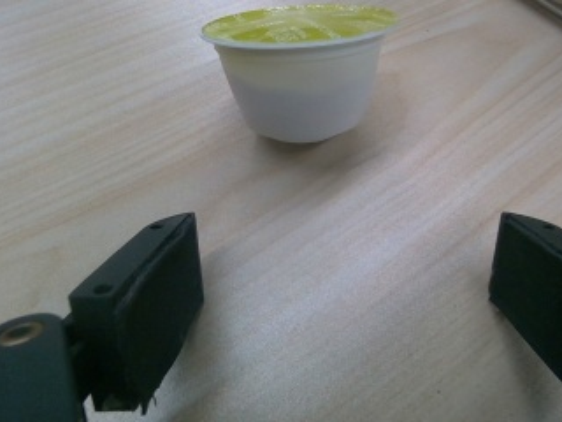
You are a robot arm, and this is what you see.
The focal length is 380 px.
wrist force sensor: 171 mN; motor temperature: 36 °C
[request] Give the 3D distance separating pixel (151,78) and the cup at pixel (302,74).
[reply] 8.0 cm
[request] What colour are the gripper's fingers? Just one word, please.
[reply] Black
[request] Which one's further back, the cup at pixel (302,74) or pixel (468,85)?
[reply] pixel (468,85)
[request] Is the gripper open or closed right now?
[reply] It is open.
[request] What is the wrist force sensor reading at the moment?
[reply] The wrist force sensor reads 171 mN.
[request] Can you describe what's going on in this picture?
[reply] A small tapered plastic cup with a shiny, yellowish-green top sits on a pale wood-grain surface. Two gripper fingers reach in from the lower left and the right side of the view. The rest of the surface is mostly empty.
